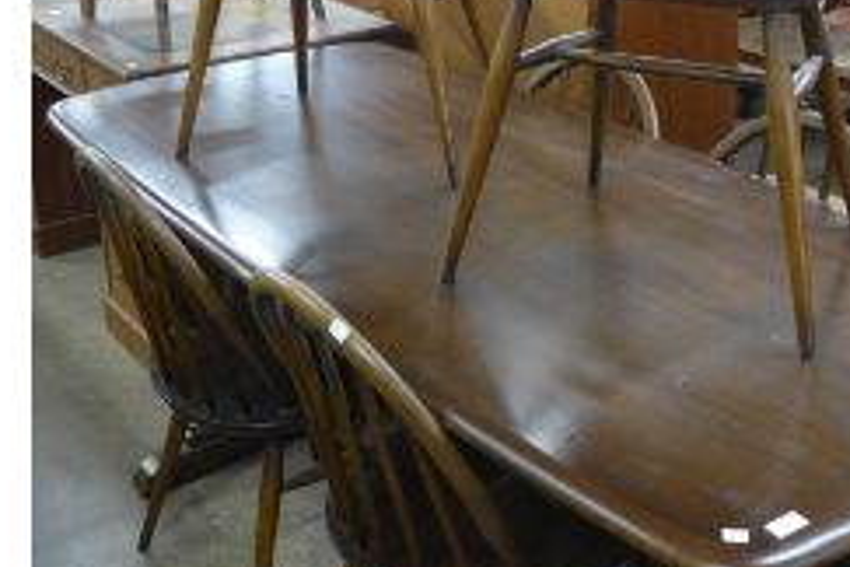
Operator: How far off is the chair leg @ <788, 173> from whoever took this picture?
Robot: Roughly 208.7 cm from the viewpoint.
